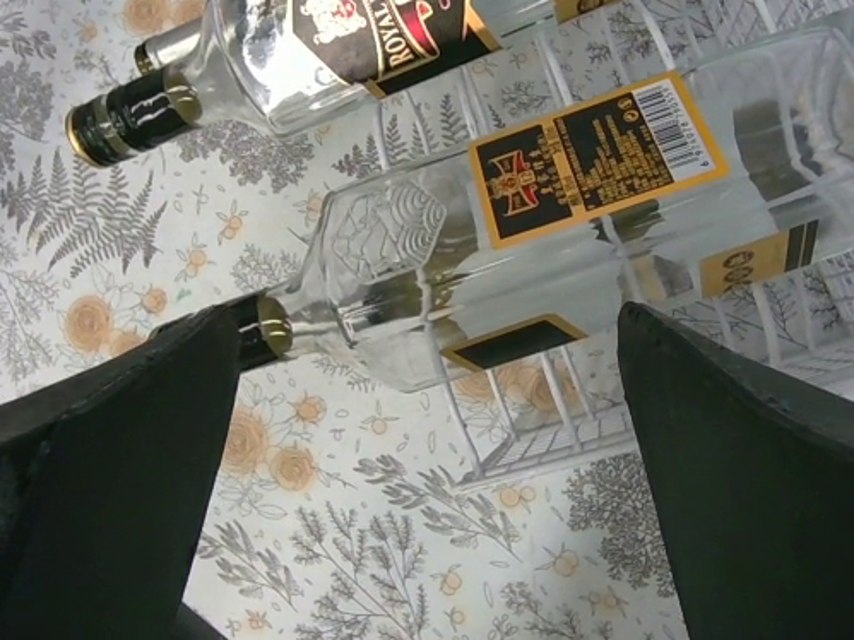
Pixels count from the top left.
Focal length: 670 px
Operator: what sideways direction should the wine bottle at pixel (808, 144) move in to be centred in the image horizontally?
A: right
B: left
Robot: B
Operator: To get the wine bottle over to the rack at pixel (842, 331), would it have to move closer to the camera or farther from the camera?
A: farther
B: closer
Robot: A
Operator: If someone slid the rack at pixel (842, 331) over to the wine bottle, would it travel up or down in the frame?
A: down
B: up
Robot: B
